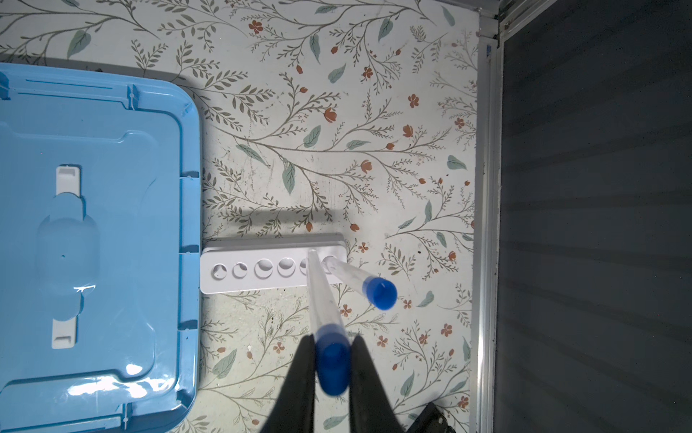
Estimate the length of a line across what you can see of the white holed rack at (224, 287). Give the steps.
Real size ≈ 13.9 cm
Edges: (199, 268), (346, 255)
Size in pixels = √((346 − 199)² + (268 − 255)²) = 148 px
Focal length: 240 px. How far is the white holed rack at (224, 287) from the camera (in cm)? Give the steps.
Distance = focal length × real size ÷ size in pixels = 240 × 13.9 ÷ 148 = 22.5 cm
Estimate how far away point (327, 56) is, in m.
0.302
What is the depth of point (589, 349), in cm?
27.7
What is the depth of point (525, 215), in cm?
35.9
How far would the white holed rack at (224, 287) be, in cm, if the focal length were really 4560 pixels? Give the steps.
Distance = focal length × real size ÷ size in pixels = 4560 × 13.9 ÷ 148 = 428.3 cm
